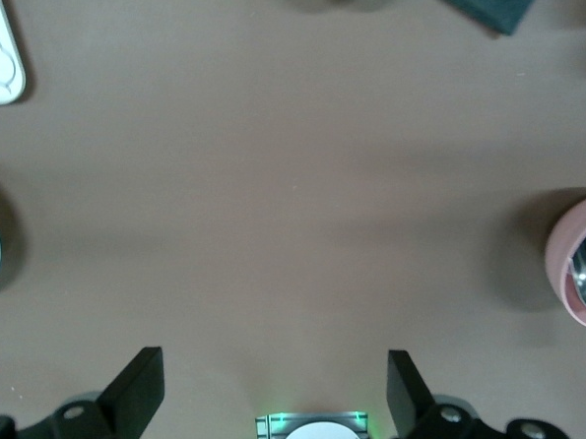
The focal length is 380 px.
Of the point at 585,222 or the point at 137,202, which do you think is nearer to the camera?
the point at 585,222

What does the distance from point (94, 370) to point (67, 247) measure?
0.728 ft

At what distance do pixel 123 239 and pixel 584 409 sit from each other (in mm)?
825

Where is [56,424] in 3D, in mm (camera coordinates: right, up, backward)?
(-63, -55, -103)

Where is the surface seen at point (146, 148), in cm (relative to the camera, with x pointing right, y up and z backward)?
(-18.8, 9.2, -49.3)

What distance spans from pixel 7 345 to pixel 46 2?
50.7cm

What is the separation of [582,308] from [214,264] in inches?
19.85

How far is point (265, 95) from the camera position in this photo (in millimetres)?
469

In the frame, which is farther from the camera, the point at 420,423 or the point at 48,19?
the point at 48,19

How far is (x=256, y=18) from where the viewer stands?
438mm

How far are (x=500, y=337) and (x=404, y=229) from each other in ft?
0.85

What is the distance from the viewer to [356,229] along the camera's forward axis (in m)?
0.53

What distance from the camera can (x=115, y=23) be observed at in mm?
440

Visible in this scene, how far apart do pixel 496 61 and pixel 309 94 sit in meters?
0.23

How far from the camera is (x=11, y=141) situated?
1.611 ft

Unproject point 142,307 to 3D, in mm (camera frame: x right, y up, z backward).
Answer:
(-228, -134, -581)

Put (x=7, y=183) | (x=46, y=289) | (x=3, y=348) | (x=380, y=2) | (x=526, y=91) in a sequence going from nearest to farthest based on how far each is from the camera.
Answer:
(x=380, y=2), (x=526, y=91), (x=7, y=183), (x=46, y=289), (x=3, y=348)

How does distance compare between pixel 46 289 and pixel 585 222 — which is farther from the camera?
pixel 46 289

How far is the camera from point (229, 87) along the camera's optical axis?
1.526ft

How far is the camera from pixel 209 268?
55.6 cm

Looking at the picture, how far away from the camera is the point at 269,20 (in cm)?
43.8

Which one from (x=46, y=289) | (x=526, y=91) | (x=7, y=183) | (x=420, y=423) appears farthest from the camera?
(x=46, y=289)

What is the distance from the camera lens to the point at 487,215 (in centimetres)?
52.4
